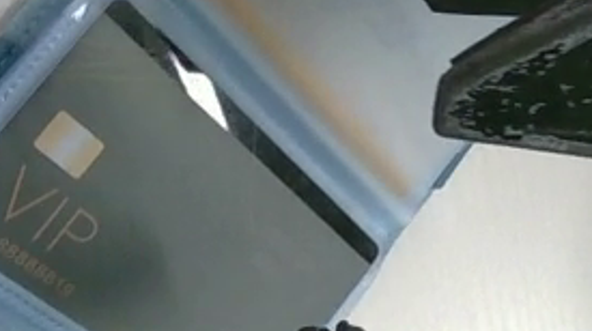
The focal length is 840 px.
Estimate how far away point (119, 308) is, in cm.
17.2
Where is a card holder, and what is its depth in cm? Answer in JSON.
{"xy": [190, 151], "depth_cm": 17.2}
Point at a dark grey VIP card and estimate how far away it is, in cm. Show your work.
Location: (128, 200)
Endpoints: (79, 324), (250, 125)
Apparent size = sqrt((250 - 79)**2 + (324 - 125)**2) = 262 px
Physical size ~ 5.4 cm
Depth = focal length * physical size / apparent size = 840 * 5.4 / 262 = 17.3 cm
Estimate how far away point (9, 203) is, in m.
0.155
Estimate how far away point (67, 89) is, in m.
0.157
